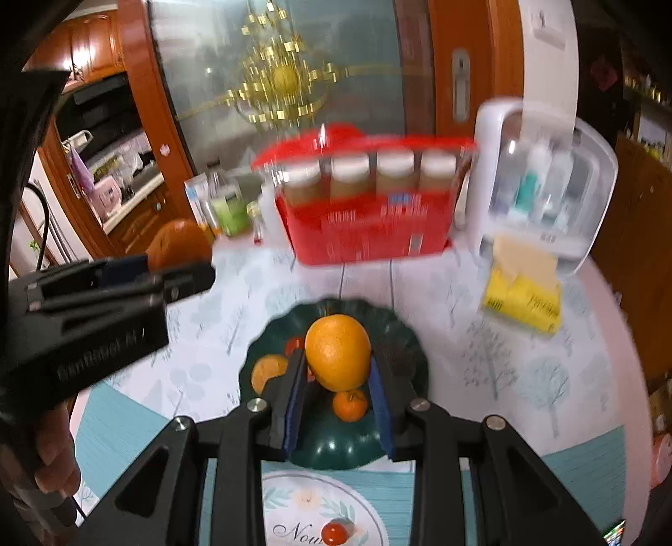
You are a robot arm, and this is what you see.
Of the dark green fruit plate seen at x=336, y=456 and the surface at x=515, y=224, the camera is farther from the surface at x=515, y=224.
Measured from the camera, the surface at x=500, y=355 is 30.4 centimetres away.
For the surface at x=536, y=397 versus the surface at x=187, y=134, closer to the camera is the surface at x=536, y=397.
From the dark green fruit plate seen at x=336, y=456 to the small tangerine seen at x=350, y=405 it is 6.2 centimetres.
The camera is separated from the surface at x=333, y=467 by 22.6 centimetres.
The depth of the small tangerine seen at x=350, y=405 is 26.1 centimetres.
